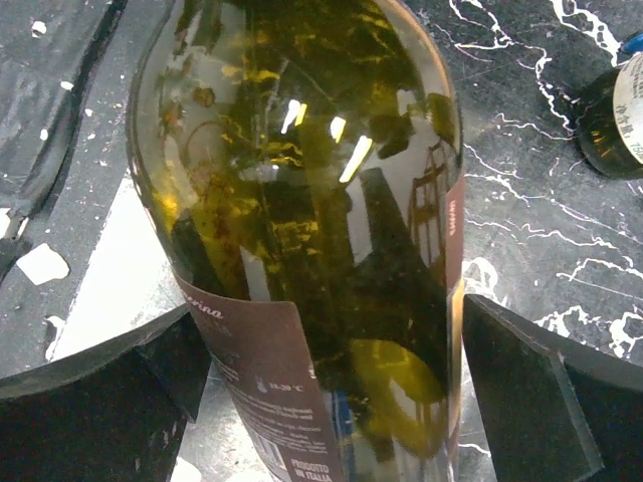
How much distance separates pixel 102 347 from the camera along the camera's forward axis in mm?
93

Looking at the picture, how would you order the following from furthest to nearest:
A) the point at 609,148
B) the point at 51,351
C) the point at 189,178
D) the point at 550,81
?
the point at 550,81
the point at 609,148
the point at 51,351
the point at 189,178

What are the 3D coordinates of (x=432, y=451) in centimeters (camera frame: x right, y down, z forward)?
(3.1, 5.9, 11.9)

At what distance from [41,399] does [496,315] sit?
0.332 feet

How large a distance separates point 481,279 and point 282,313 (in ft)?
0.67

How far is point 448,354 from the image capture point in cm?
10.8

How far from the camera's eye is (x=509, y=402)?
4.07 inches

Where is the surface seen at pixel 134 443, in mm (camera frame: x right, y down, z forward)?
(-38, 42, 91)

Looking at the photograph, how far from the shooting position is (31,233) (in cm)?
21.9

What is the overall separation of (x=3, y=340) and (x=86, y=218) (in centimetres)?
6.9

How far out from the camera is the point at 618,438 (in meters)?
0.06

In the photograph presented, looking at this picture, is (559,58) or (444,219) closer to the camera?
(444,219)

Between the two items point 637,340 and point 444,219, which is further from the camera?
point 637,340

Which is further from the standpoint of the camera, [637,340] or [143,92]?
[637,340]

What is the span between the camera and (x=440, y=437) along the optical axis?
119 millimetres

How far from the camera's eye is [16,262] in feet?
0.72

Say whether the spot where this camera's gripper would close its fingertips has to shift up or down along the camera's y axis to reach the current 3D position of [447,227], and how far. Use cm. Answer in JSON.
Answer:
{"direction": "up", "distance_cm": 2.3}

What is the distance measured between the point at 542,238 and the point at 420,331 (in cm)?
21.1

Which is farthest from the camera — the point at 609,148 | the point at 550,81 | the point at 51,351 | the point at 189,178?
the point at 550,81

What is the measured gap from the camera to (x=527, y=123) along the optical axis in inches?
10.66

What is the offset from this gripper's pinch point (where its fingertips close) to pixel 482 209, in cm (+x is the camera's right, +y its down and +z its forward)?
(9.3, -4.0, 11.3)

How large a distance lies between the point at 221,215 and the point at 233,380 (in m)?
0.05

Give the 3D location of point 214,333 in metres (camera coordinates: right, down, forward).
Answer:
(-0.023, 0.020, 0.096)

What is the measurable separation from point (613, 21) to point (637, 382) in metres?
0.32

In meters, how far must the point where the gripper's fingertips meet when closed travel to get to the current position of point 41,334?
0.16

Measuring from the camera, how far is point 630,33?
29.2 cm

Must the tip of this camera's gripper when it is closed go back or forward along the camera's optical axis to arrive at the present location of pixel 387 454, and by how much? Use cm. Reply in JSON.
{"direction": "back", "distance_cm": 3.9}
